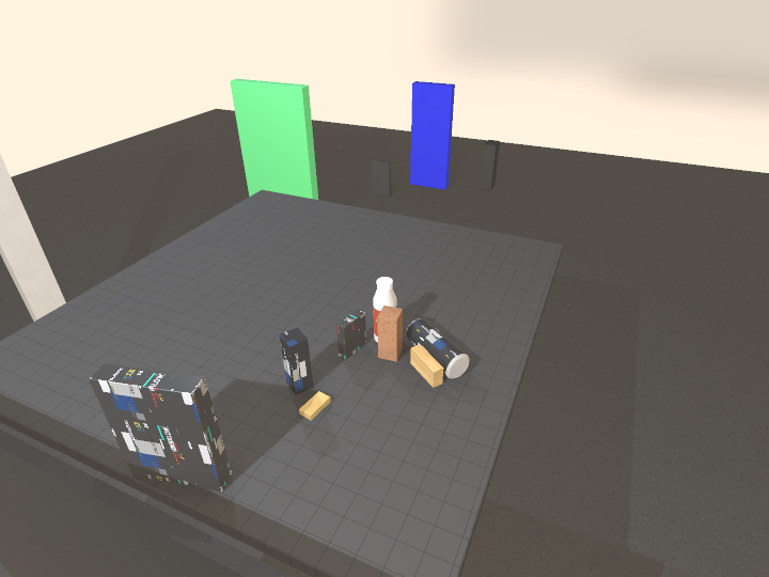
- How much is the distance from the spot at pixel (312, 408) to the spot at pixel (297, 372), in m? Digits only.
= 0.07
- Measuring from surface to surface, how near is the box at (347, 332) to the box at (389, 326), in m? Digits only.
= 0.04
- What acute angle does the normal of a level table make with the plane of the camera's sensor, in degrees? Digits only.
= 33
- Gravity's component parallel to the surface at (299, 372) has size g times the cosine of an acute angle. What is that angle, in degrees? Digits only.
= 0
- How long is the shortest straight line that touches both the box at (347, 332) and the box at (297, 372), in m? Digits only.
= 0.08
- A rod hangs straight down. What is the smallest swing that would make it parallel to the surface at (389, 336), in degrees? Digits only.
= 0
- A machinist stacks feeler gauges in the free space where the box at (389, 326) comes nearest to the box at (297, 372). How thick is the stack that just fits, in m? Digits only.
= 0.14
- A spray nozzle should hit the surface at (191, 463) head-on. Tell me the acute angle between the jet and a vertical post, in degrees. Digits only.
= 90
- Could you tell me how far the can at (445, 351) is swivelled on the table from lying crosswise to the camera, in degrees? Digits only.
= 57
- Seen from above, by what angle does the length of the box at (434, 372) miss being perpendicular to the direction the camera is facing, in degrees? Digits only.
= 60
